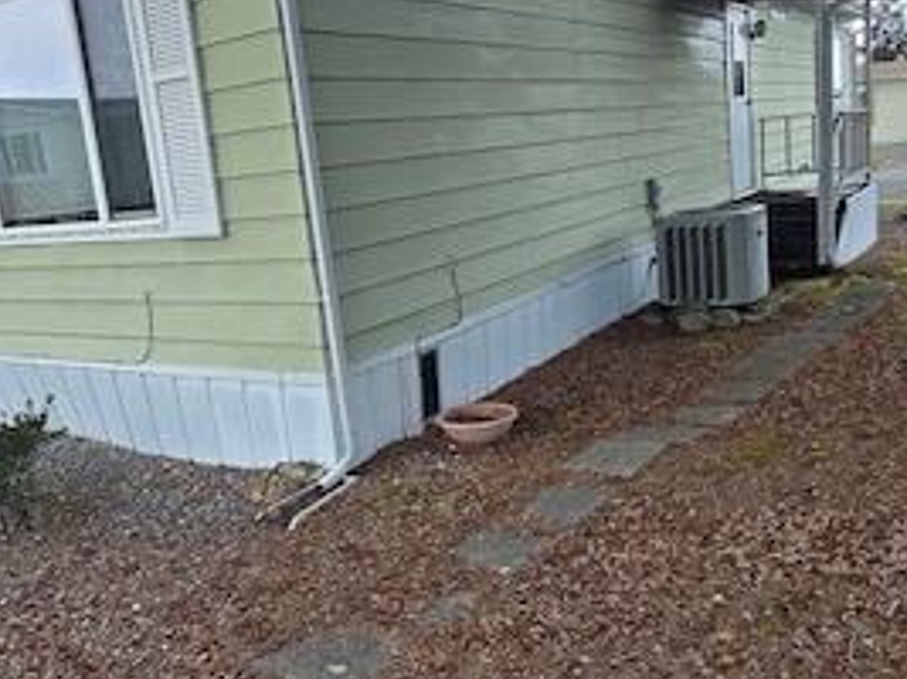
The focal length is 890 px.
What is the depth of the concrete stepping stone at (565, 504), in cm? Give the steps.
Opposite edges: (524, 511), (606, 501)
Actual size: about 37.3 cm
Size in pixels = sqrt((606 - 524)^2 + (511 - 501)^2) = 83 px
Depth = focal length * actual size / size in pixels = 890 * 37.3 / 83 = 400.0 cm
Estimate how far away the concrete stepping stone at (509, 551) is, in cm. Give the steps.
Opposite edges: (459, 550), (544, 549)
Actual size: about 34.7 cm
Size in pixels = sqrt((544 - 459)^2 + (550 - 549)^2) = 85 px
Depth = focal length * actual size / size in pixels = 890 * 34.7 / 85 = 363.3 cm
